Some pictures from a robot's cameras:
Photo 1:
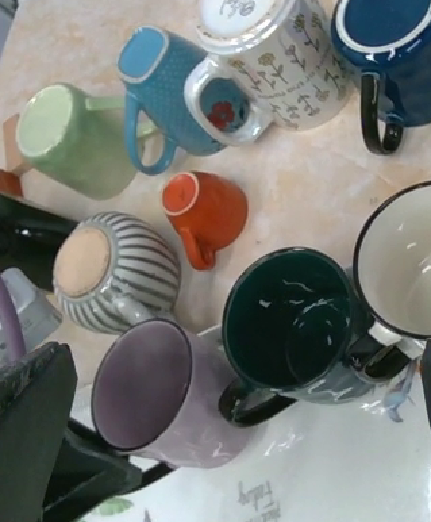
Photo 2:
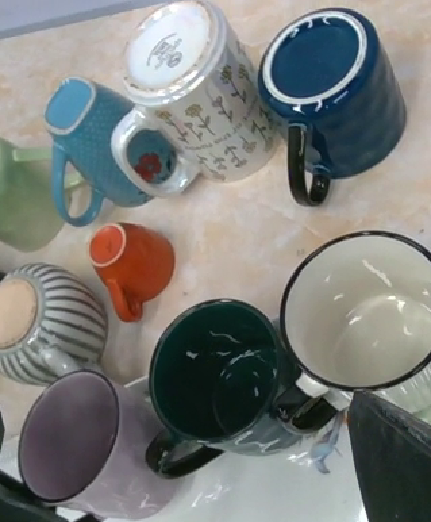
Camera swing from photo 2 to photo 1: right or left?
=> left
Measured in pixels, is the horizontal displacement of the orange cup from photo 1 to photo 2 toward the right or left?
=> left
